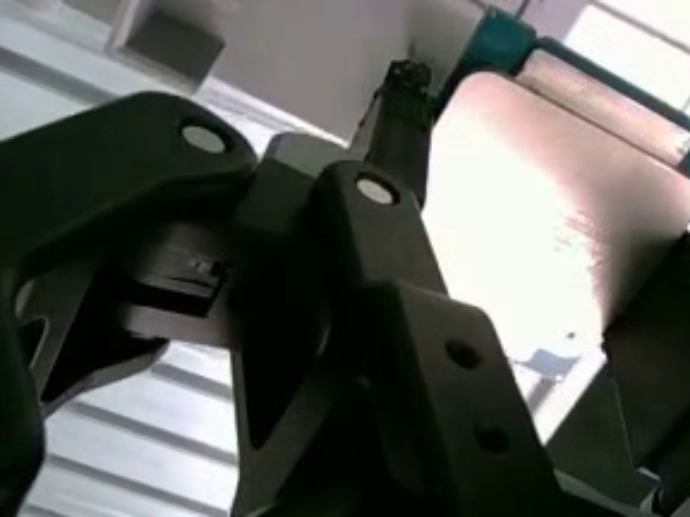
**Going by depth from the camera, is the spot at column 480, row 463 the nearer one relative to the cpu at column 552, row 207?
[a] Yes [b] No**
[a]

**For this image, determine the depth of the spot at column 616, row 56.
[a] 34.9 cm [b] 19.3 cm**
[a]

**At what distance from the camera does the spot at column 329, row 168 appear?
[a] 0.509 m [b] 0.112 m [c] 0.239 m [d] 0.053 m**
[b]

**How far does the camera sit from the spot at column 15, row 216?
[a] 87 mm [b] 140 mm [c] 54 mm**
[a]

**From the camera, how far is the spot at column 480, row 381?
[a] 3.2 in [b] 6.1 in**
[a]

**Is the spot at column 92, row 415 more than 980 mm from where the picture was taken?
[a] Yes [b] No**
[b]

